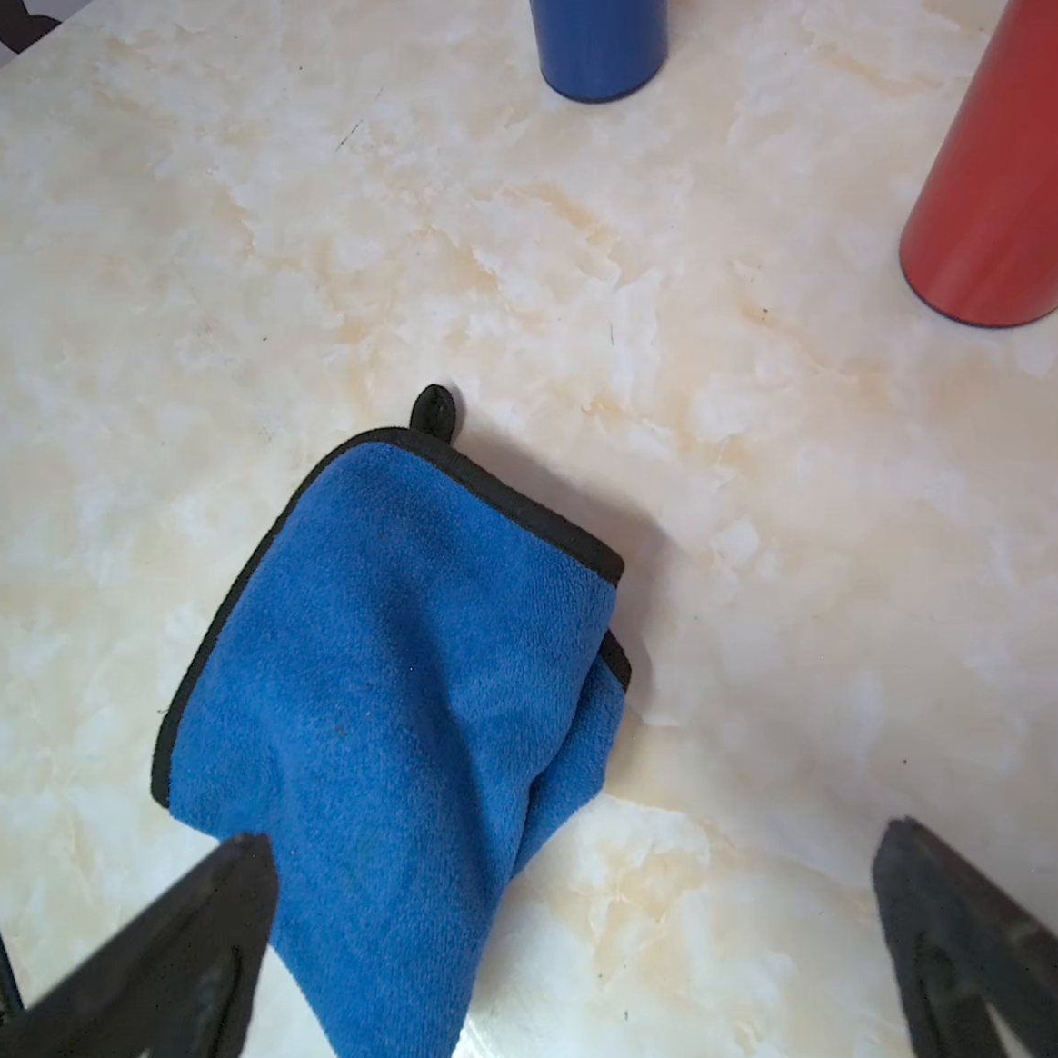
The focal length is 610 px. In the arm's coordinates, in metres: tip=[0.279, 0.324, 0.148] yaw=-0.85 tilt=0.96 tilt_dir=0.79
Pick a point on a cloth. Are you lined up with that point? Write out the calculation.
Cloth: at (399, 680)
Spot straight below the gripper: (610, 873)
Gap right in the image ~ -0.063 m
Gap up in the image ~ 0.050 m
Image right, in the arm's axes = (cos(yaw), sin(yaw)) = (cos(-0.85), sin(-0.85)) = (0.660, -0.751)
Image up, in the arm's axes = (-sin(yaw), cos(yaw)) = (0.751, 0.660)
Move = gap right * image right + gap up * image up = -0.063 * (0.660, -0.751) + 0.050 * (0.751, 0.660) = (-0.004, 0.080) m
Target = tip + move = (0.279, 0.324) + (-0.004, 0.080) = (0.275, 0.404) m
Length of the move = sqrt((-0.004)**2 + 0.080**2) = 0.080 m
Lined up (within 0.02 m)? 0.080 >= 0.02, so no
